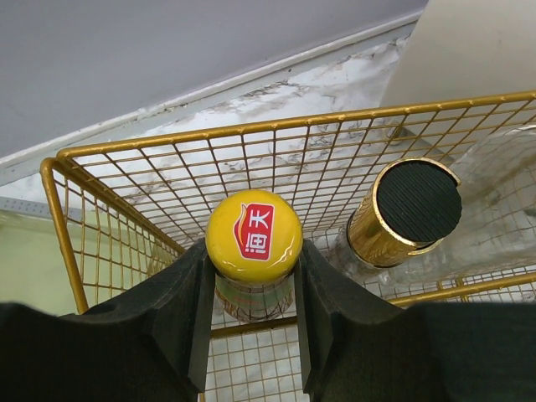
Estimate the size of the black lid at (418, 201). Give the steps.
True size ≈ 3.7 cm
Opposite edges: (377, 201), (461, 201)
Size in the image = 461 − 377 = 84 px
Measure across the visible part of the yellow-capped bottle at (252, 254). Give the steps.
True size ≈ 3.3 cm
Opposite edges: (212, 263), (302, 245)
Size in the image = √((302 − 212)² + (263 − 245)²) = 92 px
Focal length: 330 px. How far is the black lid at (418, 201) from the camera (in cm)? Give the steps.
Depth = focal length × true size / size in the image = 330 × 3.7 / 84 = 14.5 cm
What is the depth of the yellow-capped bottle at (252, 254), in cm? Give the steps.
Depth = focal length × true size / size in the image = 330 × 3.3 / 92 = 11.8 cm
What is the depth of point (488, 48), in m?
0.206
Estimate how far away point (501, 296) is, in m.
0.333
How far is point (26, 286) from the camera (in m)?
0.334
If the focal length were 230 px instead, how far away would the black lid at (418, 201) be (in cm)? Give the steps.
Depth = focal length × true size / size in the image = 230 × 3.7 / 84 = 10.1 cm
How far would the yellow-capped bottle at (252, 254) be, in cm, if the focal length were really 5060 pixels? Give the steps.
Depth = focal length × true size / size in the image = 5060 × 3.3 / 92 = 181.5 cm
